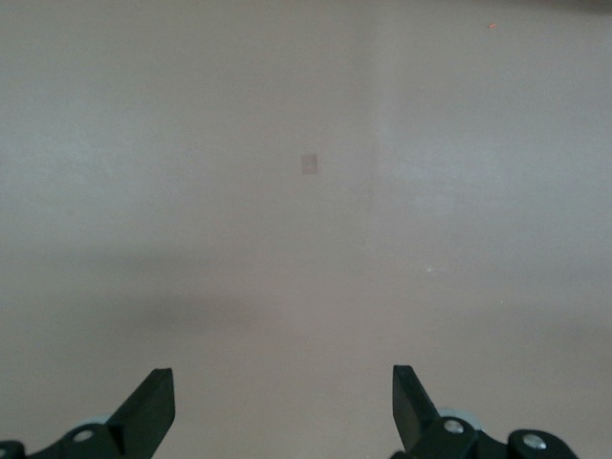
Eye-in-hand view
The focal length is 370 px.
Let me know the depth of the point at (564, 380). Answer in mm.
Roughly 593mm from the viewpoint.
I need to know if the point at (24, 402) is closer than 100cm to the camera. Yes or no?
yes
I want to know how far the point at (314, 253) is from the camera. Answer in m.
That's 0.566m.
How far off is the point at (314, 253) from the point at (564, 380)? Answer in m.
Around 0.455m, point to point.
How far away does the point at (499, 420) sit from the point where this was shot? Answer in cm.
The point at (499, 420) sits about 59.5cm away.
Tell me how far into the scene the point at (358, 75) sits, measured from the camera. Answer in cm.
About 54.8cm.
